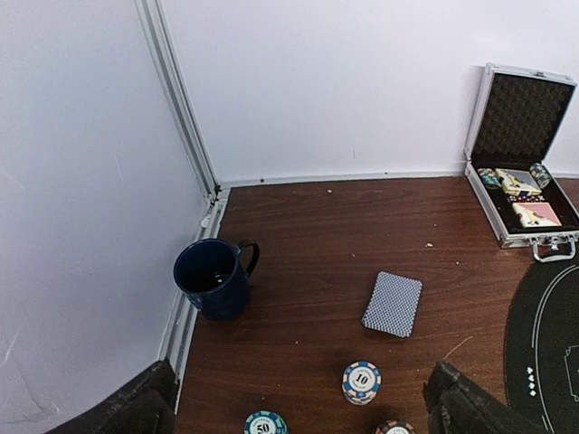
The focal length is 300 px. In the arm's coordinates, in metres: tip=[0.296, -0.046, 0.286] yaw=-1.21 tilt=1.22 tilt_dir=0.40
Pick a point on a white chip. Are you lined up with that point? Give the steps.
White chip: pixel (362, 380)
Where the gripper would land if lowered straight down: below the picture
Offset right in the picture ≈ 0.044 m
Offset up in the picture ≈ 0.063 m
Picture right, in the arm's axes = (cos(yaw), sin(yaw)) = (cos(-1.21), sin(-1.21)) = (0.353, -0.936)
Picture up, in the arm's axes = (-sin(yaw), cos(yaw)) = (0.936, 0.353)
Move = offset right * picture right + offset up * picture up = 0.044 * (0.353, -0.936) + 0.063 * (0.936, 0.353) = (0.075, -0.019) m
Target = tip + move = (0.296, -0.046) + (0.075, -0.019) = (0.371, -0.065) m
Distance to move = sqrt(0.075^2 + (-0.019)^2) = 0.077 m
Lined up (within 0.02 m)? 0.077 >= 0.02, so no
